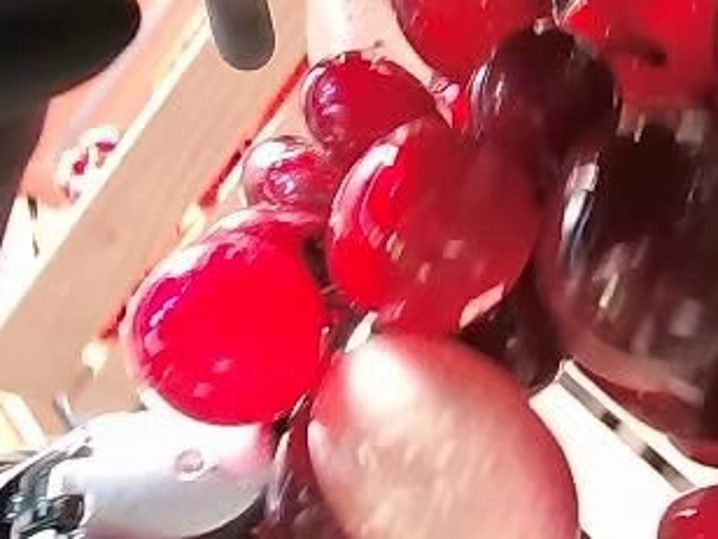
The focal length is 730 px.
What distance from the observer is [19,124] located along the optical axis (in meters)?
0.064

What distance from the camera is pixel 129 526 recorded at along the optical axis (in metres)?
0.137

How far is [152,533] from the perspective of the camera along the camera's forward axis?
0.133 m

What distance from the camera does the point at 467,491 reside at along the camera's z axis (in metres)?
0.088

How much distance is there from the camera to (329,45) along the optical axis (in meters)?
0.161

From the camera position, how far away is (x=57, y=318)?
54.0 centimetres

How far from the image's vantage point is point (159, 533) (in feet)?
0.434

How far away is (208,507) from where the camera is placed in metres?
0.128

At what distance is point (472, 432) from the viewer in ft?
0.283
